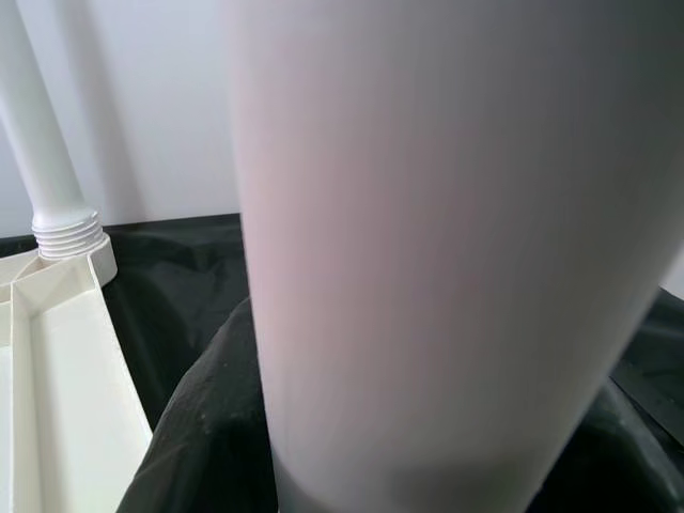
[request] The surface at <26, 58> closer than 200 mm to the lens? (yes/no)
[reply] no
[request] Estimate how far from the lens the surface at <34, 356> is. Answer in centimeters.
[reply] 35.2 cm
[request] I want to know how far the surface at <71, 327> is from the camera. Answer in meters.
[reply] 0.391 m
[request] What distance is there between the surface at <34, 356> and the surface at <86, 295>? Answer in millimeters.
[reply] 98 mm
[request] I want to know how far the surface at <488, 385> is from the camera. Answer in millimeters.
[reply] 55 mm
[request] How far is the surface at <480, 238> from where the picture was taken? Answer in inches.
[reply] 1.8 in
